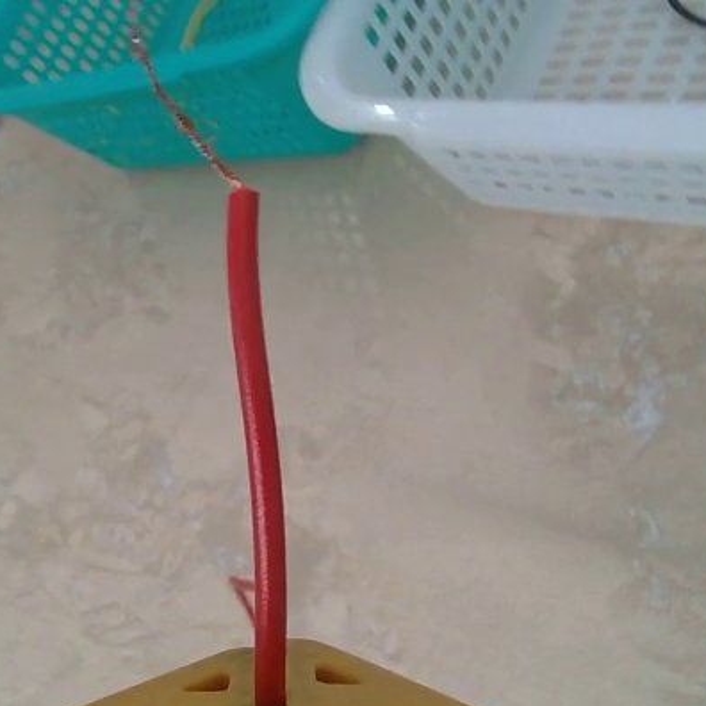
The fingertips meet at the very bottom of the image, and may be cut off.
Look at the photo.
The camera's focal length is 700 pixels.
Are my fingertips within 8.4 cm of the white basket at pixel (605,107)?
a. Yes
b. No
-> b
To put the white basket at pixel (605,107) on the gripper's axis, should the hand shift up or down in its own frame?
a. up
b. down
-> a
